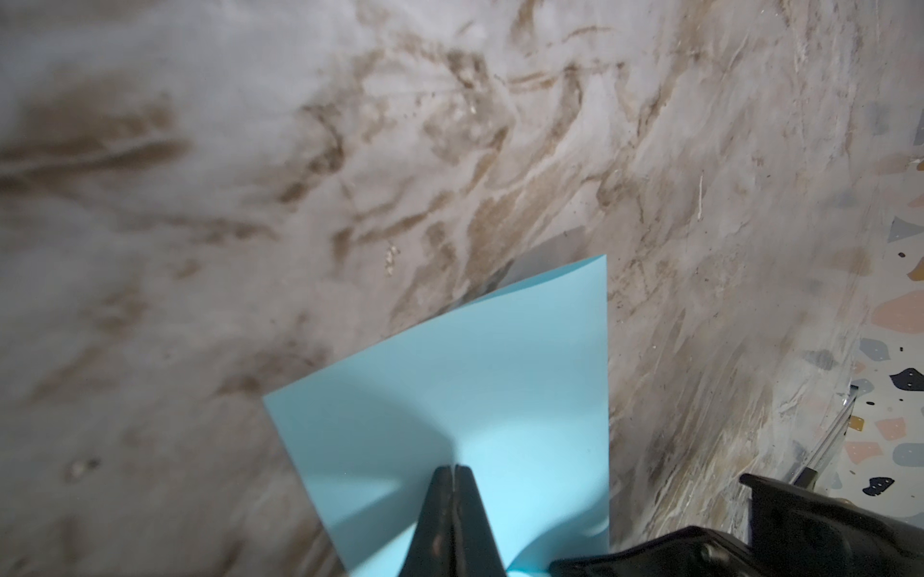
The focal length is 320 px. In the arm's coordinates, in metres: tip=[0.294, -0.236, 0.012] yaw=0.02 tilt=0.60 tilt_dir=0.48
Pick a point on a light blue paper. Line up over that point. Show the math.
Light blue paper: at (482, 391)
Going straight down, the gripper lands at: (445, 482)
Gap right in the image ≈ 0.012 m
Gap up in the image ≈ 0.025 m
Image right, in the arm's axes = (cos(yaw), sin(yaw)) = (cos(0.02), sin(0.02)) = (1.000, 0.020)
Image up, in the arm's axes = (-sin(yaw), cos(yaw)) = (-0.020, 1.000)
Move = gap right · image right + gap up · image up = 0.012 · (1.000, 0.020) + 0.025 · (-0.020, 1.000) = (0.011, 0.025) m
Goal = tip + move = (0.294, -0.236) + (0.011, 0.025) = (0.305, -0.211) m
Length of the move = √(0.011² + 0.025²) = 0.027 m
Lined up already (within 0.02 m)? 0.027 ≥ 0.02, so no
